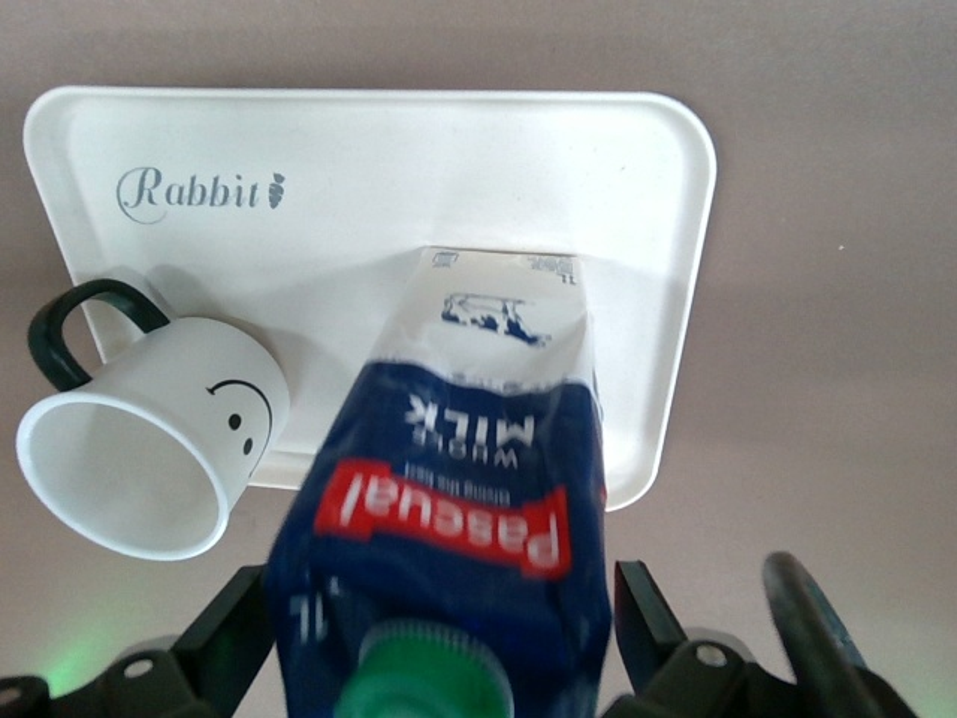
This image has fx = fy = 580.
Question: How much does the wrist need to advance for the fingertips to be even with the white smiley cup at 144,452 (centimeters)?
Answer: 13.5 cm

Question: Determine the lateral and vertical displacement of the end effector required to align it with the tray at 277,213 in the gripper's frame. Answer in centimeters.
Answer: left: 8.5 cm, up: 11.7 cm

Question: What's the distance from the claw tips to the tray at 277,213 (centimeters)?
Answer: 19.2 cm

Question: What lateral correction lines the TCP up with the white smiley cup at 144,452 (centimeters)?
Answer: left: 16.2 cm

